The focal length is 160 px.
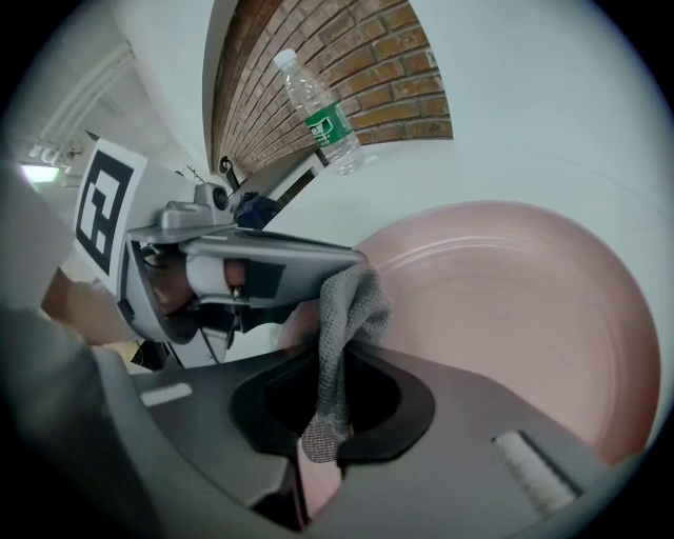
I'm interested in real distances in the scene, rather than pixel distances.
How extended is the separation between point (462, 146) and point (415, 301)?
25.1cm

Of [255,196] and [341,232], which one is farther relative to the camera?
[255,196]

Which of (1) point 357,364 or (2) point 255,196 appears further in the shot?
(2) point 255,196

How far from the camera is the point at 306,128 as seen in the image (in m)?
0.595

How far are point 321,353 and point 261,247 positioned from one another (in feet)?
0.214

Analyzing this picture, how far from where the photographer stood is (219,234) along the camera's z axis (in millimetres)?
80

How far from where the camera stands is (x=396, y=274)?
0.367ft

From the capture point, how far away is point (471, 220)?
0.088 m

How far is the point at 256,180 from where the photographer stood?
994 mm

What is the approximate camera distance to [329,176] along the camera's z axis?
1.011ft

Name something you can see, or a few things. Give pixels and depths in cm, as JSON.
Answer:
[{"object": "cloth", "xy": [348, 310], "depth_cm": 9.8}]

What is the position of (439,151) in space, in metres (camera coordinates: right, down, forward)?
(0.156, -0.172, 0.187)

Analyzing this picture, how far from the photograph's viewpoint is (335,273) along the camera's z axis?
0.093 meters

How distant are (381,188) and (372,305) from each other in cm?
16.6

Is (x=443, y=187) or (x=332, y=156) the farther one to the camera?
(x=332, y=156)

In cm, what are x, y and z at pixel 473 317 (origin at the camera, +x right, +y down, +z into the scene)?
(8.8, 3.5, 8.2)

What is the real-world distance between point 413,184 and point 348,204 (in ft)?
0.299

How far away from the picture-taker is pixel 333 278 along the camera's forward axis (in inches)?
3.93
